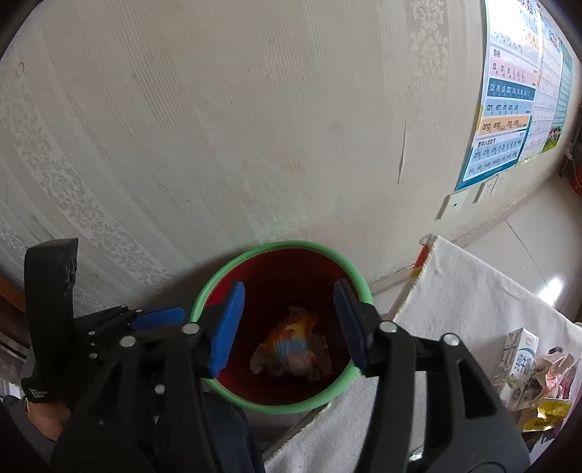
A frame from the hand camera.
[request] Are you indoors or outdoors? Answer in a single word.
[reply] Indoors
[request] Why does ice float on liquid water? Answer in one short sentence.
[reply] Ice floats because it is less dense than liquid water.
[request] the depth at pixel (428, 309) (mm)?
[reply] 245 mm.
[request] Distance from pixel (363, 143) to the spot @ (473, 291) (mm)?
[reply] 271 mm.
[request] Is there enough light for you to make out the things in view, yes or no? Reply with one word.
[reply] Yes
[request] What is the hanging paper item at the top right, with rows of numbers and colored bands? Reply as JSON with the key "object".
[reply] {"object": "calendar"}
